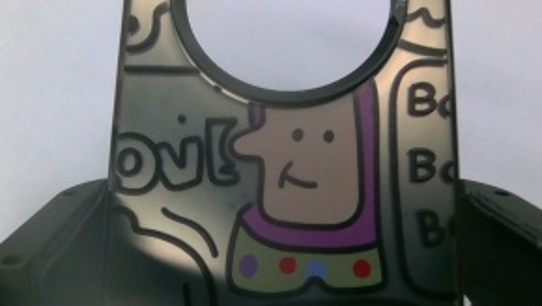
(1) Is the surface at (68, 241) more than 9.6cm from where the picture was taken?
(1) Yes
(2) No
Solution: 2
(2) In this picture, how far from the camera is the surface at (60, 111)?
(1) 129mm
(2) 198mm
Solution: 2
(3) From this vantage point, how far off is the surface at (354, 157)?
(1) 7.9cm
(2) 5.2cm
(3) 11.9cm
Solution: 1
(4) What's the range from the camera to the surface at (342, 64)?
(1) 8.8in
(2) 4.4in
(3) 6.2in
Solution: 1
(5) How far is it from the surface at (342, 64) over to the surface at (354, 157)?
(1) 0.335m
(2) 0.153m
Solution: 2
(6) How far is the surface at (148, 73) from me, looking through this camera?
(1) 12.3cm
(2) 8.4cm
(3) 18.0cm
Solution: 2
